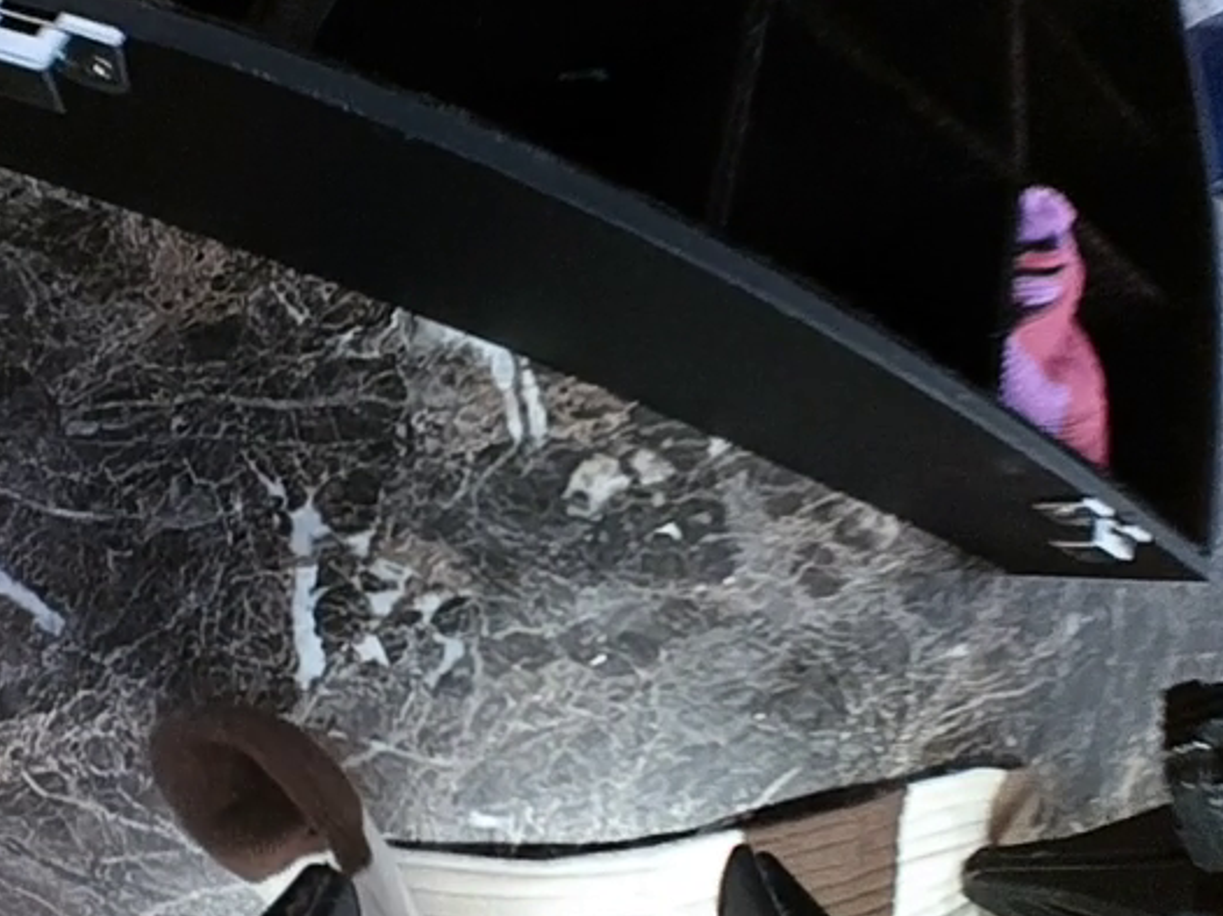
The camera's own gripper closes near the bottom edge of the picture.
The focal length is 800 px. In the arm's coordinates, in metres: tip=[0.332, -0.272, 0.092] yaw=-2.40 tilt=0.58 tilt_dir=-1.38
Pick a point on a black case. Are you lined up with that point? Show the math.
Black case: at (705, 159)
Going straight down, the gripper lands at: (412, 739)
Error right in the image ≈ 0.047 m
Error up in the image ≈ 0.115 m
Image right, in the arm's axes = (cos(yaw), sin(yaw)) = (cos(-2.40), sin(-2.40)) = (-0.737, -0.675)
Image up, in the arm's axes = (-sin(yaw), cos(yaw)) = (0.675, -0.737)
Move = error right · image right + error up · image up = 0.047 · (-0.737, -0.675) + 0.115 · (0.675, -0.737) = (0.043, -0.116) m
Goal = tip + move = (0.332, -0.272) + (0.043, -0.116) = (0.375, -0.388) m
Length of the move = √(0.043² + (-0.116)²) = 0.124 m
Lined up (within 0.02 m)? 0.124 ≥ 0.02, so no
